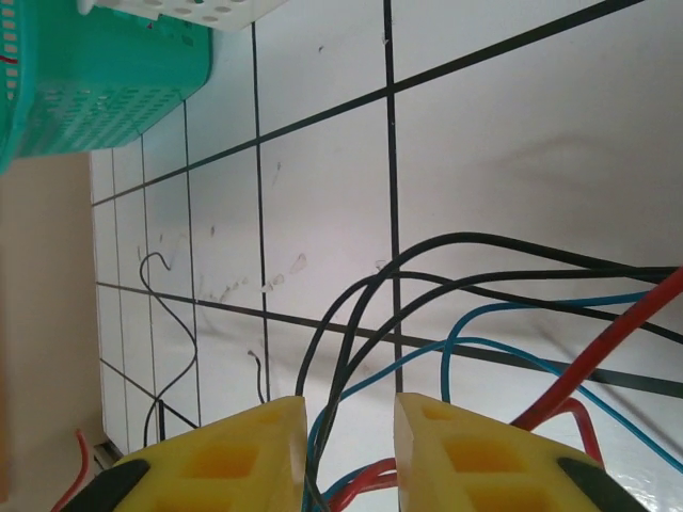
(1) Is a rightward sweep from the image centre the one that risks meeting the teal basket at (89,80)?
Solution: no
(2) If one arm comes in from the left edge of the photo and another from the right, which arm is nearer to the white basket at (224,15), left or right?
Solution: left
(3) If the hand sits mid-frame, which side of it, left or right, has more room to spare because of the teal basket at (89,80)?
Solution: right
